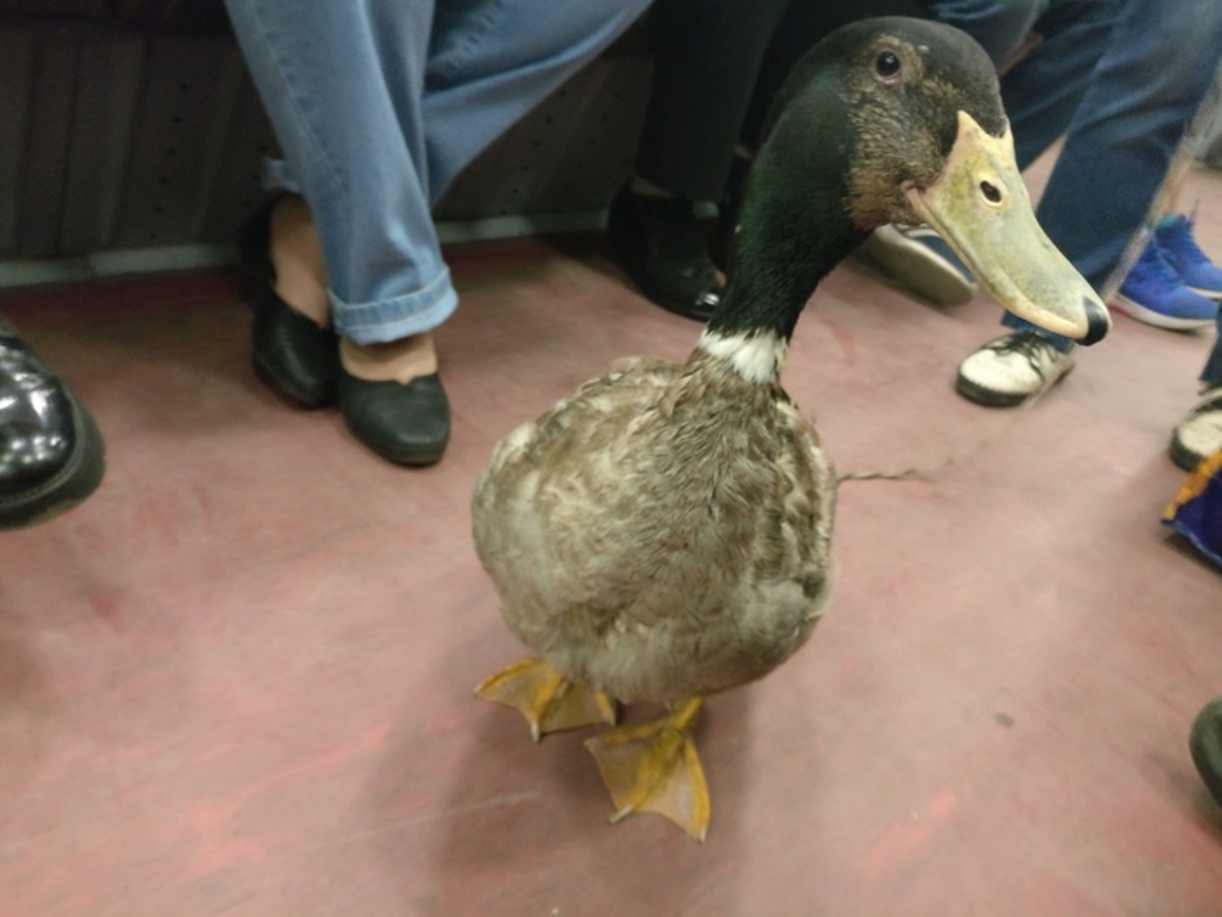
Measured across, the grey sneaker at pixel (919, 264) comes to 0.3 ft.
The straight-line distance between the black leather shoe at pixel (285, 327) and the black boot at pixel (664, 252) is 1.6 ft.
The width across the black boot at pixel (664, 252) works out to 0.3 ft.
As far as I can tell, the grey sneaker at pixel (919, 264) is 5.1 ft from the camera.
